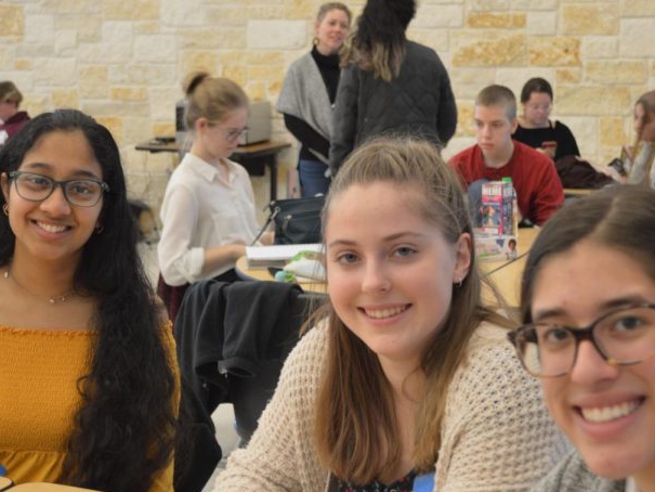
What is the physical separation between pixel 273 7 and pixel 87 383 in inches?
268

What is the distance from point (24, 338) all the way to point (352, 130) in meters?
3.27

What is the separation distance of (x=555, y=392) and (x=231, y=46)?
26.0 ft

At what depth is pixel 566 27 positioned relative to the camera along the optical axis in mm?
8002

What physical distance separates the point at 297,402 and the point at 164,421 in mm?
483

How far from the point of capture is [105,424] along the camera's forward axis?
7.02 feet

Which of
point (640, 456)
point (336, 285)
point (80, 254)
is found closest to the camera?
point (640, 456)

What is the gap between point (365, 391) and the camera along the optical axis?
1.80m

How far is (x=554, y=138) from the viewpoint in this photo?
7152 mm

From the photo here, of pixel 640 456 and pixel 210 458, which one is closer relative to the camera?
pixel 640 456

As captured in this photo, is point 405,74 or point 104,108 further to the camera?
point 104,108

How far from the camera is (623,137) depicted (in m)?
8.01

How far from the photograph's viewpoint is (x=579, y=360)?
1.12 meters

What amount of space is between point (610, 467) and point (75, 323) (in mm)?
1368

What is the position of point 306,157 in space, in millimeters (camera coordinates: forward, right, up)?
(6684, -121, 519)

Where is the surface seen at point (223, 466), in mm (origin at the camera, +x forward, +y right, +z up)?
(3902, -353, -749)

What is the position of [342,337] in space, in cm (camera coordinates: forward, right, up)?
(181, 2, -15)

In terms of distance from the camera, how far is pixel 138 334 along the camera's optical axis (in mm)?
2254

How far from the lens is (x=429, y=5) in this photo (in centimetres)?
826

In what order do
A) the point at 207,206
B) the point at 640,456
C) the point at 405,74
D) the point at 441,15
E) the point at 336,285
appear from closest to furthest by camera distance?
the point at 640,456
the point at 336,285
the point at 207,206
the point at 405,74
the point at 441,15

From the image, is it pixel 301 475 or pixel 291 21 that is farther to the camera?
pixel 291 21

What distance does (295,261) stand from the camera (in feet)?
12.2

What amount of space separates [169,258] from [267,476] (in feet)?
6.93
